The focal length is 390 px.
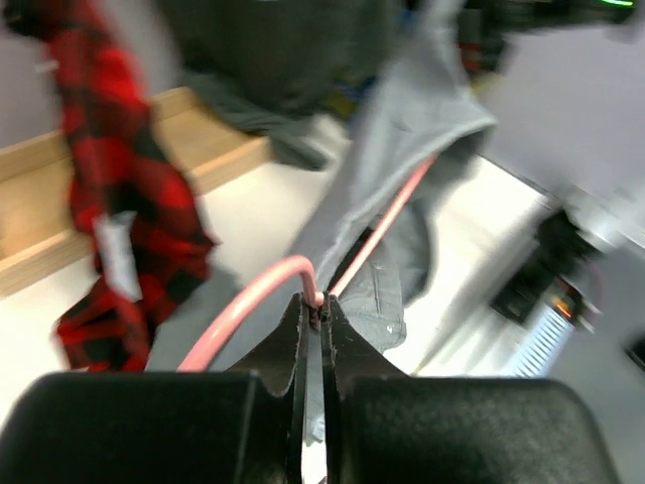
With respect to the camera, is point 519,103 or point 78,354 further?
point 519,103

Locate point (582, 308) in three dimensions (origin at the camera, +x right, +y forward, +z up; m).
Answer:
(0.428, 0.644, -0.103)

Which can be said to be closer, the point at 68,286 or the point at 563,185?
the point at 68,286

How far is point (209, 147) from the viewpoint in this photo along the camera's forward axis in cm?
75.9

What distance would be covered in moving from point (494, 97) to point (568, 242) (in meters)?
0.444

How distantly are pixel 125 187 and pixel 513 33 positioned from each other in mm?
392

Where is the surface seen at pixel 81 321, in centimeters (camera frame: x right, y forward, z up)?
(-31.2, 49.9, -9.7)

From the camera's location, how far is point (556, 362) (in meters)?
0.583

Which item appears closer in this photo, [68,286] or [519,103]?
[68,286]

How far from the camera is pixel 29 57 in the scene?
23.68 inches

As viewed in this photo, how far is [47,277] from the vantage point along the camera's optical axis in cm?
55.9

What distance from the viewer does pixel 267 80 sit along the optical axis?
744 mm

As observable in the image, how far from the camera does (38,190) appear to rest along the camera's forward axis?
64.6cm

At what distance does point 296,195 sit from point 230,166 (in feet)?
0.421

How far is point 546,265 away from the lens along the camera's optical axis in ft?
1.932

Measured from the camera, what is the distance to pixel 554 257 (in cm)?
56.7

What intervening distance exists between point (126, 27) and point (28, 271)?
448mm

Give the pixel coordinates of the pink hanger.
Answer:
[247, 304]
